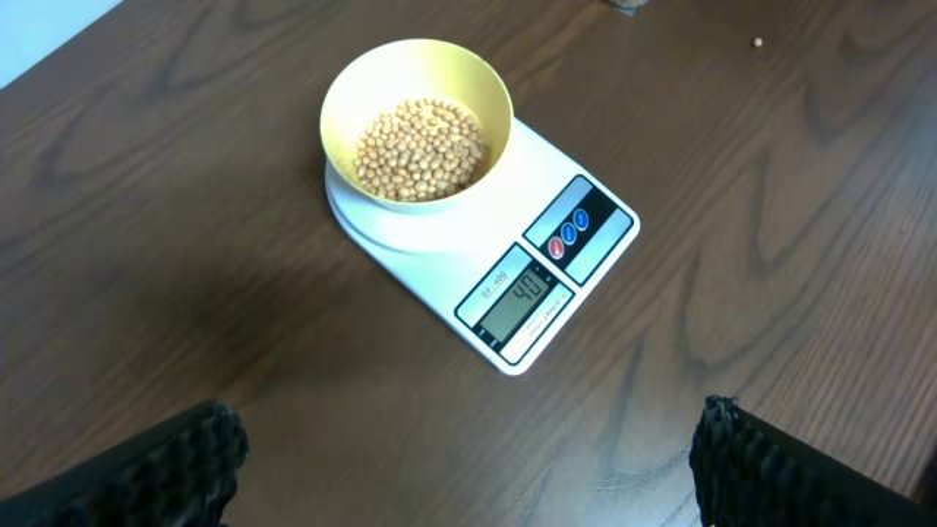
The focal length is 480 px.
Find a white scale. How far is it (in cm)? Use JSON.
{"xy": [502, 261], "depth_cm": 32.9}
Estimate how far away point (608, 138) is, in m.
0.388
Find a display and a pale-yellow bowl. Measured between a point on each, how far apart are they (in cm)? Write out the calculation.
Display: at (516, 305), depth ≈ 32.3 cm
Pale-yellow bowl: at (412, 68), depth ≈ 32.5 cm
Gap in the image plane ≈ 17.7 cm
Depth gap = 32.5 - 32.3 = 0.2 cm
Distance = sqrt(gap in the image plane^2 + depth gap^2) = sqrt(17.7^2 + 0.2^2) = 17.7 cm
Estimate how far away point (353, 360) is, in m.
0.327
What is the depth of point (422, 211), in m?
0.294
